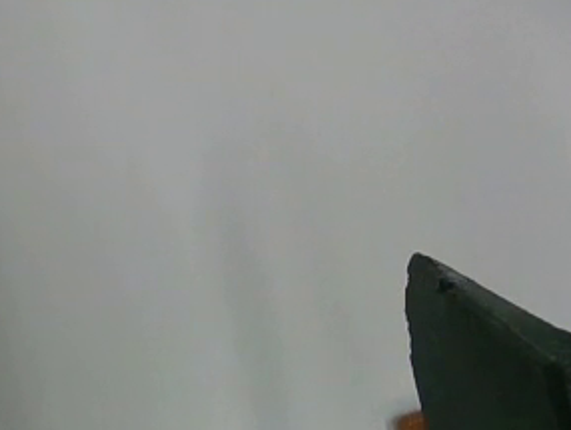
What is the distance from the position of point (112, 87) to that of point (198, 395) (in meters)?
0.162

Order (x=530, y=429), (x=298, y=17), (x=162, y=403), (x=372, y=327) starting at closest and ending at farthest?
(x=530, y=429) < (x=162, y=403) < (x=372, y=327) < (x=298, y=17)

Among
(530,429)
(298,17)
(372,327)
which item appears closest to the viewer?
(530,429)

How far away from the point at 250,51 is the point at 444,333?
0.308 metres

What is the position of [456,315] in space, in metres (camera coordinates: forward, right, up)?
(0.127, 0.026, -0.015)

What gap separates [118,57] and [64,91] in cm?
3.5

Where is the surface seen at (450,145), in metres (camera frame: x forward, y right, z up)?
(0.417, 0.083, 0.036)

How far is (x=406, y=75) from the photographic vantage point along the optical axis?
0.427 meters

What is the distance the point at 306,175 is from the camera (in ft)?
1.306

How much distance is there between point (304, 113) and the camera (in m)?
0.410

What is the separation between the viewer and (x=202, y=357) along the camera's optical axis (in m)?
0.360

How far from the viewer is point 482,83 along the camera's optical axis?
1.419ft

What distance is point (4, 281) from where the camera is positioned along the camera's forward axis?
355mm

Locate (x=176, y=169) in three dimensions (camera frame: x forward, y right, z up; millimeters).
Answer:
(388, -55, 23)

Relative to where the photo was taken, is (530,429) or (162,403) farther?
(162,403)

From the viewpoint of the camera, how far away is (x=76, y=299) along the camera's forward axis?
14.12 inches

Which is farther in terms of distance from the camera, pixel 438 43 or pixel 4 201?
pixel 438 43

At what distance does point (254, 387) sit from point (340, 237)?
0.084 m

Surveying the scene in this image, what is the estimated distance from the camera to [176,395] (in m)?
0.352

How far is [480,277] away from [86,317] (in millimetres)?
190

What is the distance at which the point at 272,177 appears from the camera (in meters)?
0.395

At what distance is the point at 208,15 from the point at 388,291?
174 mm

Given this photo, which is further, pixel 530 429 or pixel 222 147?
pixel 222 147
